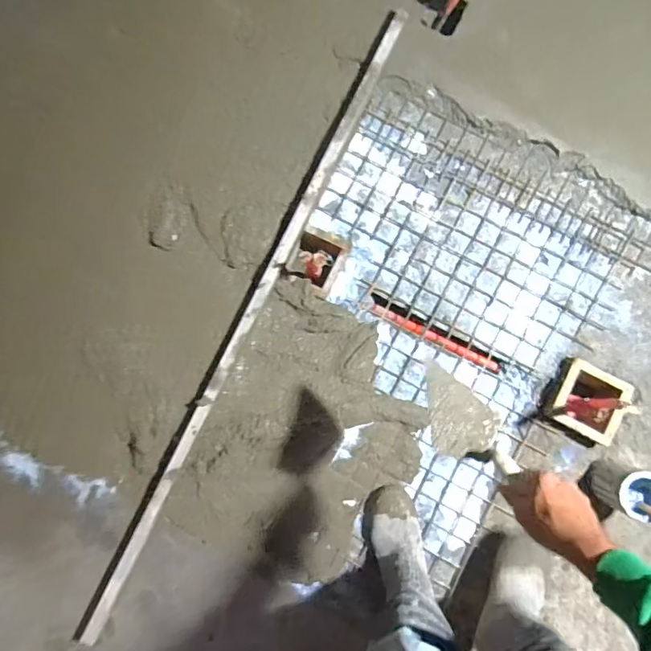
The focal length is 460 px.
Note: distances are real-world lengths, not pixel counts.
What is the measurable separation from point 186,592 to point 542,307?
1090mm

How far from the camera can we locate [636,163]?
1.201 meters

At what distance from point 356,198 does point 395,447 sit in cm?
61.8

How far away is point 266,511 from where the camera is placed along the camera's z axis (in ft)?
3.583

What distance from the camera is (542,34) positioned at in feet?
4.140

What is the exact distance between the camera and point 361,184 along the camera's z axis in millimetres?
1162

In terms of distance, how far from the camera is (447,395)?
0.715 metres

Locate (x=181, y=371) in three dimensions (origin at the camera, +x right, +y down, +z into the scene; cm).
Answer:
(-35.0, 11.2, 111.7)

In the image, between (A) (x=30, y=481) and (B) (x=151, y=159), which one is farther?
(B) (x=151, y=159)

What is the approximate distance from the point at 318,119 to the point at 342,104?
0.227 feet

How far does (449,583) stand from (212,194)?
43.04 inches

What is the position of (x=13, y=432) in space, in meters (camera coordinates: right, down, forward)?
(-0.759, 0.261, 1.121)

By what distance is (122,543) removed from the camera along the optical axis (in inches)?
41.88

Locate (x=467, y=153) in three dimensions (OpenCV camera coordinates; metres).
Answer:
(0.354, -0.430, 1.149)

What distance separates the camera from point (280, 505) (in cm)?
109.7

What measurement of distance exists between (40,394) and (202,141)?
2.468 feet

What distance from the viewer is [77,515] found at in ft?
3.607

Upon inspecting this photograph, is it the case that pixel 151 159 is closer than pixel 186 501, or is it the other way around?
pixel 186 501

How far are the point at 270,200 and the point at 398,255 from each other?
1.126 feet

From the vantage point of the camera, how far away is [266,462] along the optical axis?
109.1 centimetres

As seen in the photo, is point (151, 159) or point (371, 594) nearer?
point (371, 594)
